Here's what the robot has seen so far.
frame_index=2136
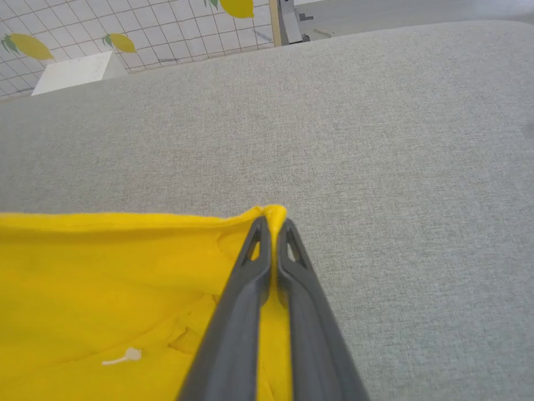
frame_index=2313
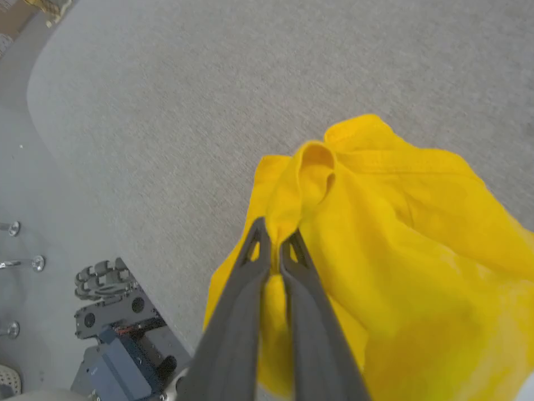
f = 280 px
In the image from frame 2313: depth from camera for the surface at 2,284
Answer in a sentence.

The scene depth at the surface at 2,284 is 101.0 centimetres.

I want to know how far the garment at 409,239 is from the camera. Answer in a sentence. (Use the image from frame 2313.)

Along the camera's viewing axis, the garment at 409,239 is 11.8 centimetres out.

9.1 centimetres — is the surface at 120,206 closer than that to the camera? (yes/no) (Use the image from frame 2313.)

no

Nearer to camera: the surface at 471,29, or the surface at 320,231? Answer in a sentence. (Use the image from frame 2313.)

Of the surface at 320,231 and the surface at 471,29, the one nearer the lens is the surface at 320,231.

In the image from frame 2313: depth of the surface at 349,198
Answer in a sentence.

From the lens, the surface at 349,198 is about 13.1 centimetres away.

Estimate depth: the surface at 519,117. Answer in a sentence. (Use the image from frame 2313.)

Seen from the camera, the surface at 519,117 lies at a depth of 13.9 centimetres.

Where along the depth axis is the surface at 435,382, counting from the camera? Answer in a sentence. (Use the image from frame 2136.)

The scene depth at the surface at 435,382 is 14.6 centimetres.

